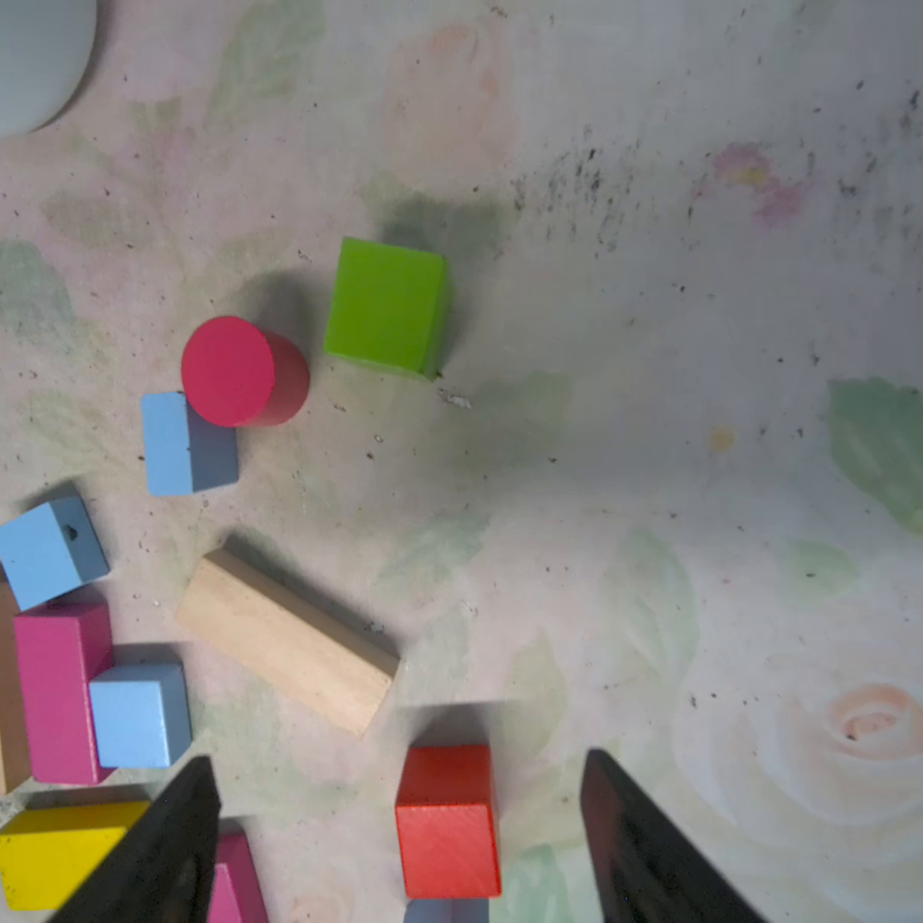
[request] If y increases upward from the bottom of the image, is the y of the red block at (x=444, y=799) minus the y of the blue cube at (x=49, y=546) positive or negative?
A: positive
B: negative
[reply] B: negative
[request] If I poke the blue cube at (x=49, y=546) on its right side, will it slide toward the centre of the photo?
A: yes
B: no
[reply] B: no
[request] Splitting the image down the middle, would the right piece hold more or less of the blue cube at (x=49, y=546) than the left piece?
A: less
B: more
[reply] A: less
